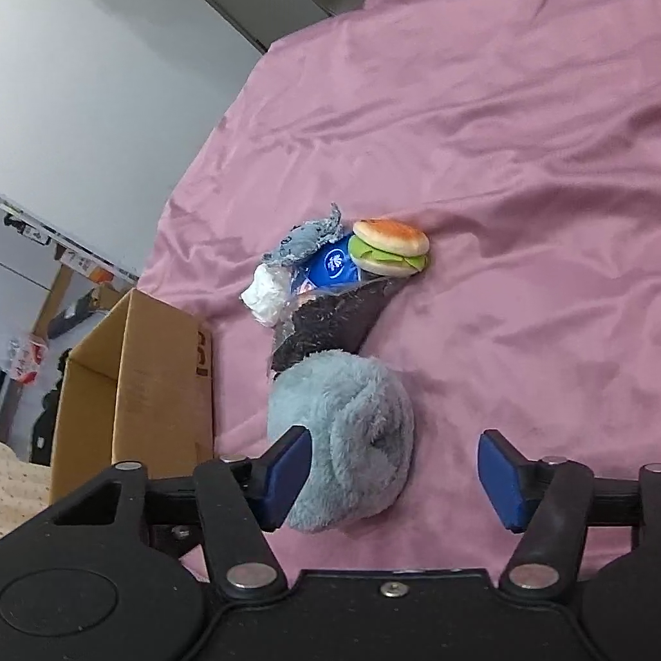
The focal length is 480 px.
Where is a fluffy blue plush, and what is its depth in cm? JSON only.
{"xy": [356, 410], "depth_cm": 22.9}
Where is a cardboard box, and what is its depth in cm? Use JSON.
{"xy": [139, 375], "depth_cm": 33.9}
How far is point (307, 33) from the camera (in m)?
0.595
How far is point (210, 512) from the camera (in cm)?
7.2
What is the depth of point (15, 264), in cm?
191.5
